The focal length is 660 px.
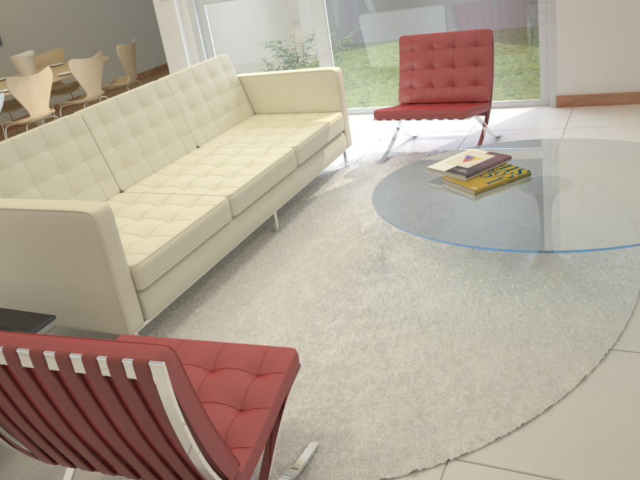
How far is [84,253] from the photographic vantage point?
270 centimetres

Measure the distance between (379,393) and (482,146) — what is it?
171cm

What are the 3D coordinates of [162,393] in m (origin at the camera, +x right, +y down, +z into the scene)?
(-0.34, 0.33, 1.44)

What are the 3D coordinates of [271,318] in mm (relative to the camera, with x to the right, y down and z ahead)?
(-227, 364, 3070)

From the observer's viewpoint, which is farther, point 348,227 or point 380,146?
point 380,146

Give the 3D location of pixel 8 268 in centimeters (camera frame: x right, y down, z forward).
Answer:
(-141, 13, 296)

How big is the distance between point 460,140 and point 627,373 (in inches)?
116

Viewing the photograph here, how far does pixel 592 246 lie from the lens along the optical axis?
241 centimetres

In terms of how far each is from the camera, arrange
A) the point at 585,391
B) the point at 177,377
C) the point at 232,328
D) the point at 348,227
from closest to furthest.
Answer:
the point at 177,377 < the point at 585,391 < the point at 232,328 < the point at 348,227

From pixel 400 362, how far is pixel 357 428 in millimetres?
396

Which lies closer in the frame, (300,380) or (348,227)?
(300,380)

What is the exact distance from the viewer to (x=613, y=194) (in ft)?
9.17

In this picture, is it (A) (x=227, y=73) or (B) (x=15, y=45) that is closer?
(A) (x=227, y=73)

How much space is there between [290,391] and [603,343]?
49.8 inches

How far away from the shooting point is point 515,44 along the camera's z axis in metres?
5.45

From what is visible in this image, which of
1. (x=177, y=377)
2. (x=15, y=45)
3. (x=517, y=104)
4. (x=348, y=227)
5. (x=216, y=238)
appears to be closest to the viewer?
(x=177, y=377)

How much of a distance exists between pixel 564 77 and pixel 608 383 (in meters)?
3.64

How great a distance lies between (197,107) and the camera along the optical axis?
442cm

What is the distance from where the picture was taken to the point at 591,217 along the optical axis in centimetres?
263

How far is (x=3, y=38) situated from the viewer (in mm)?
8201

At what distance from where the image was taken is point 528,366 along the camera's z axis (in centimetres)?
249

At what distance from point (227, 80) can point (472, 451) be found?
11.1ft

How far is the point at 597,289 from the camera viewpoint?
2.89 meters
